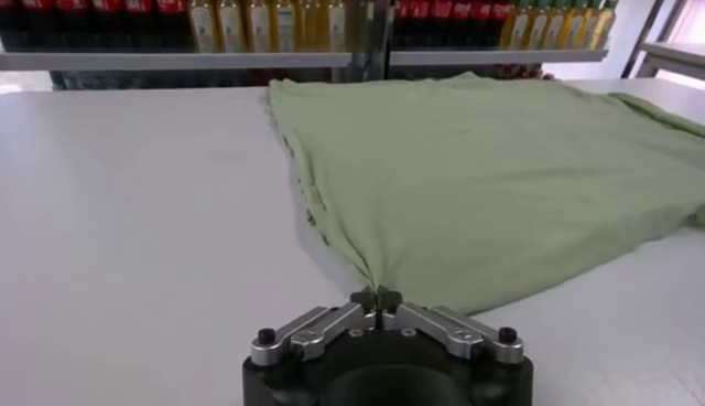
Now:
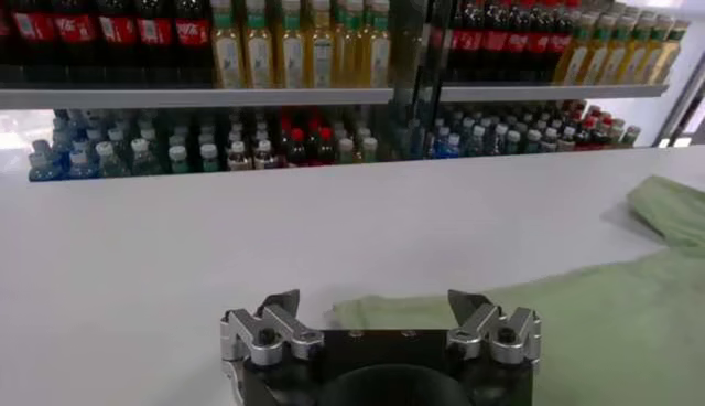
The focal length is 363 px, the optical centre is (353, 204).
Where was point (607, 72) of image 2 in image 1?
[548, 38]
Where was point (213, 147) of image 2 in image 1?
hidden
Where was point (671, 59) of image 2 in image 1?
[608, 26]
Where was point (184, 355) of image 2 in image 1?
[144, 166]
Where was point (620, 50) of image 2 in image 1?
[559, 17]
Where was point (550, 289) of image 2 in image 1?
[402, 144]
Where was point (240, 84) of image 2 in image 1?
[214, 48]
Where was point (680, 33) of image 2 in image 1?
[613, 2]
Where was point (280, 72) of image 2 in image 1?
[249, 38]
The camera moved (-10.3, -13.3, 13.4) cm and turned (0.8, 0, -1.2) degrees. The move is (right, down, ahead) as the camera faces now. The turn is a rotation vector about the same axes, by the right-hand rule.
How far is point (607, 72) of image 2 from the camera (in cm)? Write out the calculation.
In image 1: (548, 38)
Lens distortion: small
With the camera's turn undone = (548, 38) rotated by (-0.8, 0, 1.2) degrees = (550, 48)
Parallax in x = 550 - 607 = -57 px
Pixels from centre = 550 - 353 = 197 px
Depth = (focal length · move right - pixels from centre · move ahead) / parallax = (363 · (-10.3) - 197 · 13.4) / (-57) = (-3738.9 - 2639.8) / (-57) = -6378.7 / (-57) = 111.9 cm
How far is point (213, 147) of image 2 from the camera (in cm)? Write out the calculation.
In image 1: hidden, so can't triangulate
Depth by eye ≈ 91.4 cm
